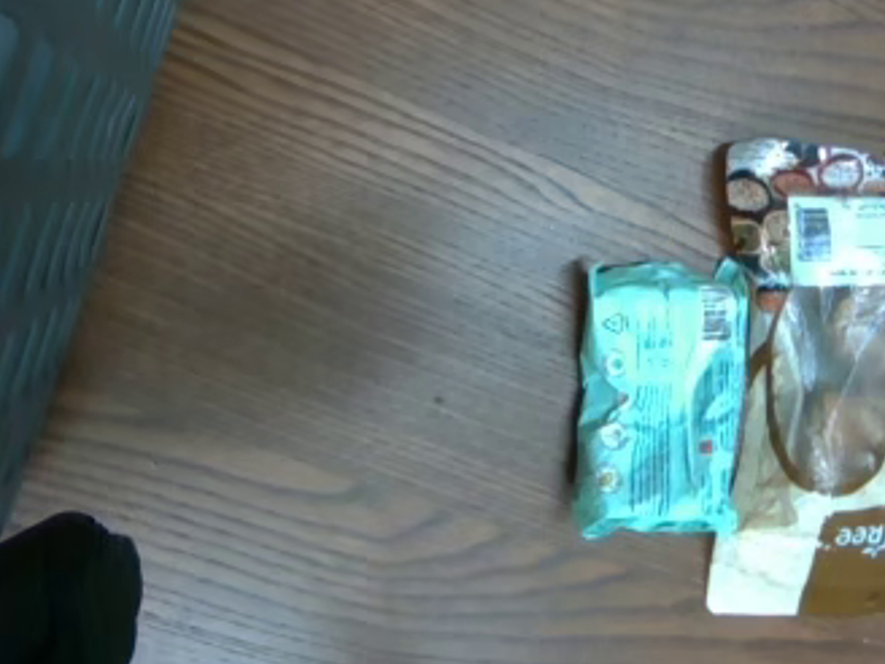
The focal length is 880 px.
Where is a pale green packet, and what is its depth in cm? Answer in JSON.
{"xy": [667, 311], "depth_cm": 38.1}
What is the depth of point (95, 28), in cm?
21.4
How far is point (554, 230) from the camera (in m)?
0.394
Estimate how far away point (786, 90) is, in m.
0.412
